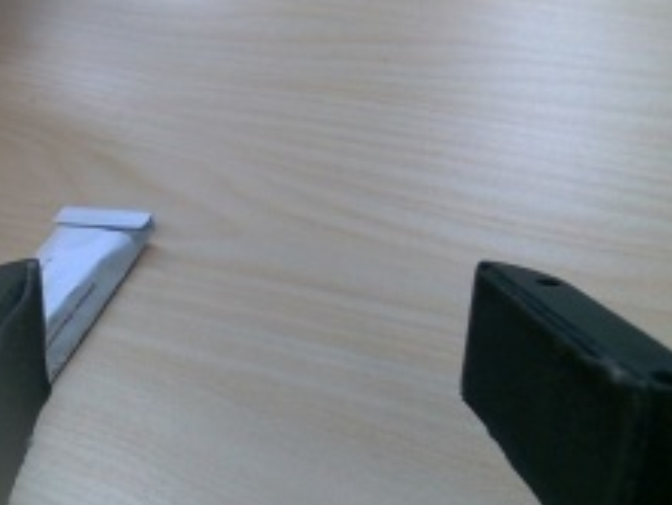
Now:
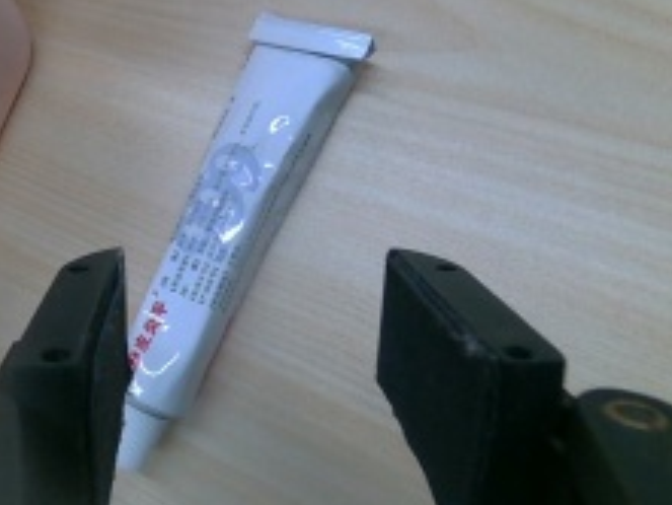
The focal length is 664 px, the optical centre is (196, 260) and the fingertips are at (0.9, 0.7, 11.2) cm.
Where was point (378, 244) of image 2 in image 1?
[156, 384]
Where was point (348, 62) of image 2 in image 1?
[131, 233]
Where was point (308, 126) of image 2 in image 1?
[93, 276]
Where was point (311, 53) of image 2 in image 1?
[102, 227]
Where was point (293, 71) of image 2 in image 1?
[85, 240]
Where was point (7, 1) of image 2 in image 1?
out of view
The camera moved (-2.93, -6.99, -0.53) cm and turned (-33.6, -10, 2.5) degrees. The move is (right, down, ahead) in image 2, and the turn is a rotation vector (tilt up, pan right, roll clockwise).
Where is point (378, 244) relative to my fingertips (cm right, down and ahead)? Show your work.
In image 1: (156, 384)
Lens distortion: small
Corrected for the turn = (156, 384) rotated by (33.6, 10, -2.5) degrees = (274, -25)
Parallax in y = -25 - 244 = -269 px
Pixels from centre = -25 - 260 = -285 px
Depth = (focal length * move down - pixels from centre * move ahead) / parallax = (664 * (-6.99) - (-285) * (-0.53)) / (-269) = (-4641.36 - 151.05) / (-269) = -4792.41 / (-269) = 17.8 cm
Right of the camera = (x - centre x) * depth / focal length = (378 - 196) * 17.8 / 664 = 4.9 cm
Down from the camera = (y - centre y) * depth / focal length = (244 - 260) * 17.8 / 664 = -0.4 cm
From the fingertips = (right, down, depth) - fingertips = (4.9, -0.4, 17.8) - (0.9, 0.7, 11.2) = (4.0, -1.1, 6.6) cm
Would closing now pinch that exact spot? no
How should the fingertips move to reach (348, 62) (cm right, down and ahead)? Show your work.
In image 1: (131, 233)
Lens distortion: small
Corrected for the turn = (131, 233) rotated by (33.6, 10, -2.5) degrees = (238, -220)
Parallax in y = -220 - 62 = -282 px
Pixels from centre = -220 - 260 = -480 px
Depth = (focal length * move down - pixels from centre * move ahead) / parallax = (664 * (-6.99) - (-480) * (-0.53)) / (-282) = (-4641.36 - 254.4) / (-282) = -4895.76 / (-282) = 17.4 cm
Right of the camera = (x - centre x) * depth / focal length = (348 - 196) * 17.4 / 664 = 4.0 cm
Down from the camera = (y - centre y) * depth / focal length = (62 - 260) * 17.4 / 664 = -5.2 cm
From the fingertips = (right, down, depth) - fingertips = (4.0, -5.2, 17.4) - (0.9, 0.7, 11.2) = (3.1, -5.9, 6.2) cm
Would closing now pinch that exact spot? no
